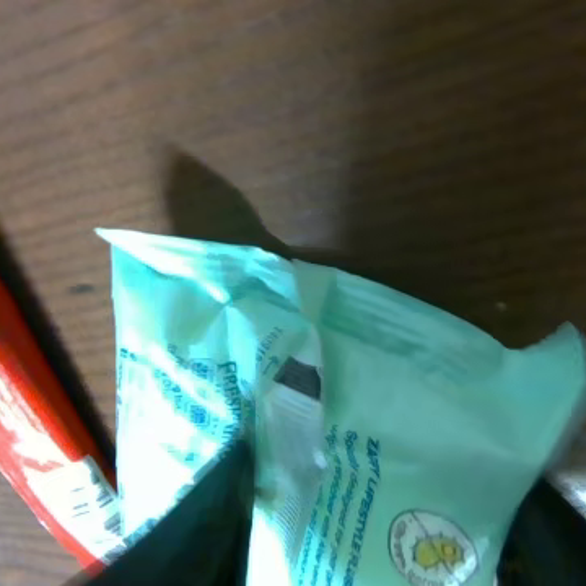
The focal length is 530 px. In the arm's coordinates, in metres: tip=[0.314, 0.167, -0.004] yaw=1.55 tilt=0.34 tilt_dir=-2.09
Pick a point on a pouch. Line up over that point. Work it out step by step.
Pouch: at (380, 425)
Spot straight below the gripper: (357, 484)
Offset right in the picture: about 0.007 m
Offset up in the picture: about 0.017 m
Picture right, in the arm's axes = (cos(yaw), sin(yaw)) = (cos(1.55), sin(1.55)) = (0.021, 1.000)
Picture up, in the arm's axes = (-sin(yaw), cos(yaw)) = (-1.000, 0.021)
Move = offset right * picture right + offset up * picture up = 0.007 * (0.021, 1.000) + 0.017 * (-1.000, 0.021) = (-0.017, 0.007) m
New position = tip + move = (0.314, 0.167) + (-0.017, 0.007) = (0.297, 0.174) m
Length of the move = sqrt((-0.017)^2 + 0.007^2) = 0.018 m
Already lined up (within 0.02 m)? 0.018 < 0.02, so yes
